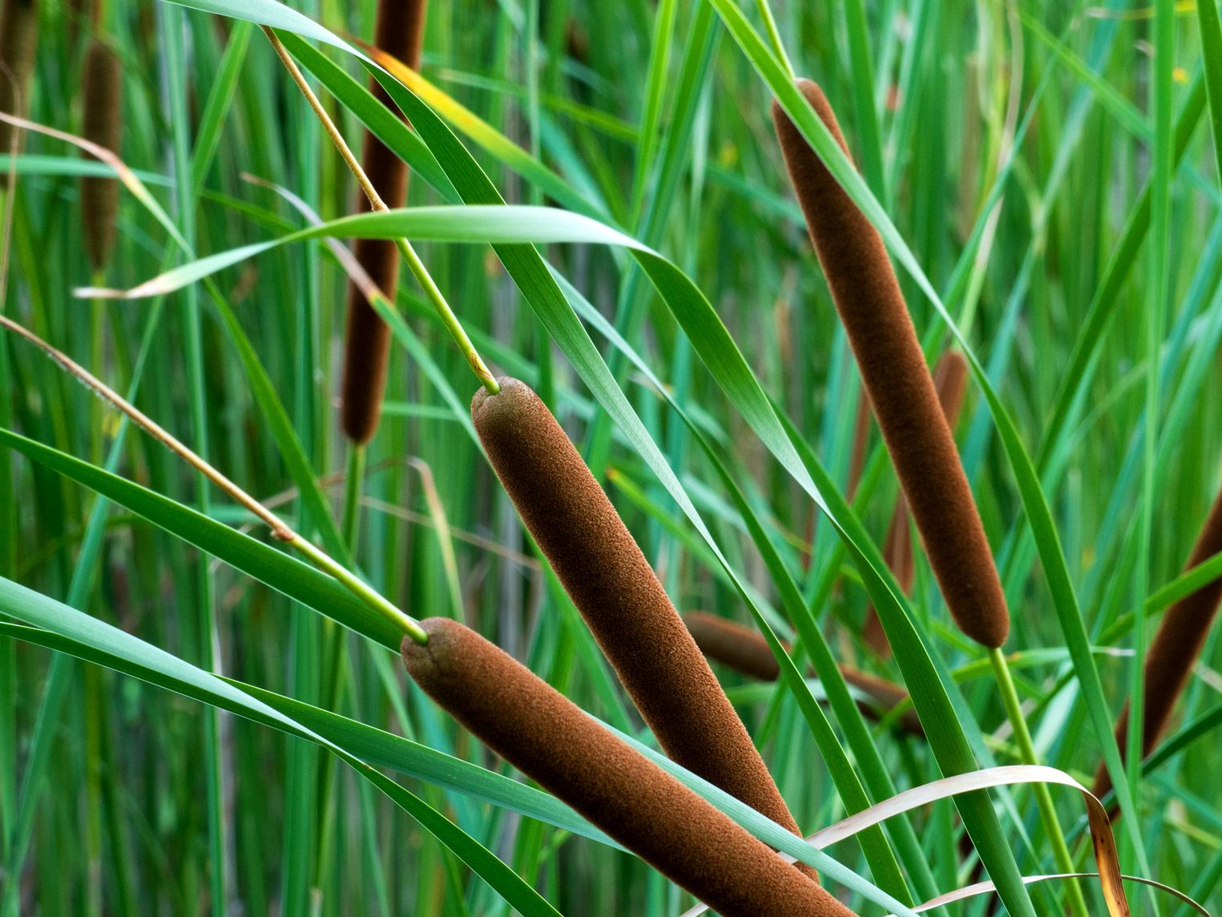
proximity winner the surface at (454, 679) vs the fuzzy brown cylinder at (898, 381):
The surface at (454, 679).
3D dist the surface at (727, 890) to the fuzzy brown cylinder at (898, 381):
18.1 cm.
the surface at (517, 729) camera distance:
39.5 cm.
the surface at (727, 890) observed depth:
41.6 cm.
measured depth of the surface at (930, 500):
56.7 cm.
